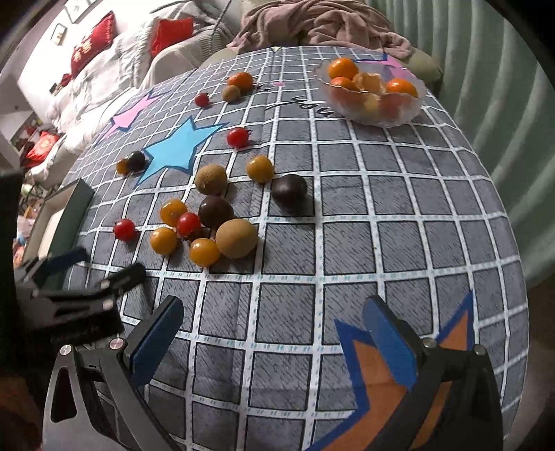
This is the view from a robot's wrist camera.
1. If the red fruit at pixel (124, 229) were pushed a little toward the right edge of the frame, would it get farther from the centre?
No.
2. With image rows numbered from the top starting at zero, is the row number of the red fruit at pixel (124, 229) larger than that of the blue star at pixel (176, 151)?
Yes.
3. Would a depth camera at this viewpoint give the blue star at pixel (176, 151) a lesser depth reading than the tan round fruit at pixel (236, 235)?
No.
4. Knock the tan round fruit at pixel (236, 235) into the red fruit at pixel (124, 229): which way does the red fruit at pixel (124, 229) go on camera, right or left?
Left.
